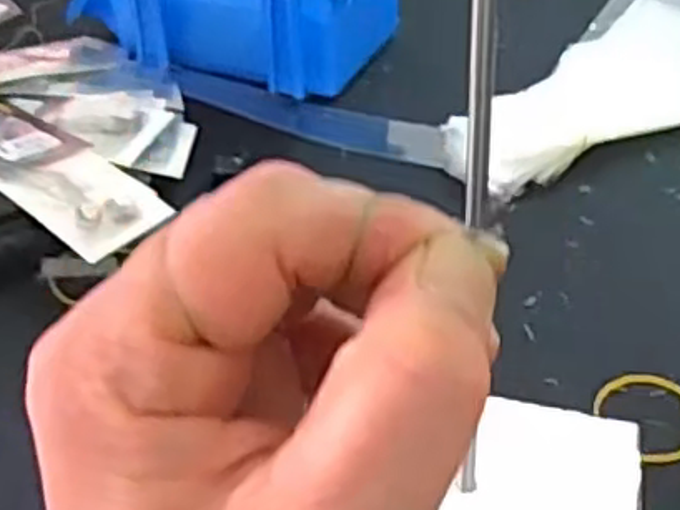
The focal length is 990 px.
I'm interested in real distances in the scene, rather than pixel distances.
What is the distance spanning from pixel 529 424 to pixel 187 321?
228mm

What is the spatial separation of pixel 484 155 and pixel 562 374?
0.523 ft

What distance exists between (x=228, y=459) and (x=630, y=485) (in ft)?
0.719

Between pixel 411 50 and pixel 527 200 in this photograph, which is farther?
pixel 411 50

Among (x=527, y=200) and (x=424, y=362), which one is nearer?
(x=424, y=362)

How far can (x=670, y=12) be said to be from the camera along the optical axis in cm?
61.4

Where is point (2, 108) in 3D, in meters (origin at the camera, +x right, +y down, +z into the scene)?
(-0.173, -0.075, 0.505)

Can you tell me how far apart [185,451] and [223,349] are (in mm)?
16

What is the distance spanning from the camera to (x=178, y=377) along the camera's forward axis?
145 millimetres

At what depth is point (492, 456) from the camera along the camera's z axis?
338 mm

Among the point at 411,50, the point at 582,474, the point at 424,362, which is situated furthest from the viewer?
the point at 411,50

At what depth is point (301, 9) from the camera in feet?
1.708

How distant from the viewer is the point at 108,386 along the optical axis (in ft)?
0.469

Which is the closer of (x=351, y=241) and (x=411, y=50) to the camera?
(x=351, y=241)

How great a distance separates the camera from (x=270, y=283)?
0.145 m

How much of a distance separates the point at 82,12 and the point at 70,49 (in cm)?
2.9

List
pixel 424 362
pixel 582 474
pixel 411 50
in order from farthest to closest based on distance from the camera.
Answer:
pixel 411 50 → pixel 582 474 → pixel 424 362

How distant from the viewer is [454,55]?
0.597 metres

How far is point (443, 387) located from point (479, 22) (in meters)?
0.127

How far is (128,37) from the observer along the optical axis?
587mm

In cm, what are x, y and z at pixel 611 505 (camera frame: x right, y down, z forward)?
(8.7, 8.1, 32.3)

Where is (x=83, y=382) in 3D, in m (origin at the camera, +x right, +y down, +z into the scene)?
(-0.037, 0.018, 0.144)

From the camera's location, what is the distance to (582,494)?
328 millimetres
